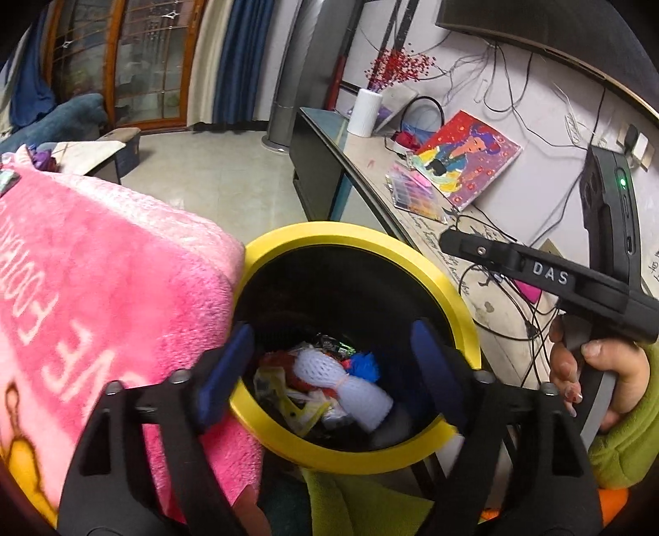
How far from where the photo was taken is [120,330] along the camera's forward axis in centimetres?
10.9

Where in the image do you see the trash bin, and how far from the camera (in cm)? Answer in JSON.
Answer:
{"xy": [461, 313], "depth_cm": 26.1}

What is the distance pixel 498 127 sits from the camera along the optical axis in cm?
59.6

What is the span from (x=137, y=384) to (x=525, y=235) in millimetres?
851

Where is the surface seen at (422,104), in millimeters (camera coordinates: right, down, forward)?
(395, -670, 870)

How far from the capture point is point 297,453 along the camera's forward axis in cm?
13.3

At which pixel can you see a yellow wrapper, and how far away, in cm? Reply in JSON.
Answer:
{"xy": [307, 412], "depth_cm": 30.6}

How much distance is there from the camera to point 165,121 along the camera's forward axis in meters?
1.623

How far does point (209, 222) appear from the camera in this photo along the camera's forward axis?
0.190 meters

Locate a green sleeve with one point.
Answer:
(630,437)

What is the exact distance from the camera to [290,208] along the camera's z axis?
121.6 centimetres

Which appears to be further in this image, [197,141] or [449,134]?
[197,141]

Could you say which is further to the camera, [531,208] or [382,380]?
[531,208]

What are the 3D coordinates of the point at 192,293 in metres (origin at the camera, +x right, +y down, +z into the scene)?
(-0.085, 0.019, 0.142)

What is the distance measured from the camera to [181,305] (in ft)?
0.436

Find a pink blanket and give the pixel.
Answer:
[103, 289]

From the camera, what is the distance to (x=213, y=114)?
1536mm

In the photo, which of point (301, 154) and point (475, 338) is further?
point (301, 154)

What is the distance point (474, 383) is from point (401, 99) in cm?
119.8

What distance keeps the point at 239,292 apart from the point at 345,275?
158mm

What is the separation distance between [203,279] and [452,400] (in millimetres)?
155
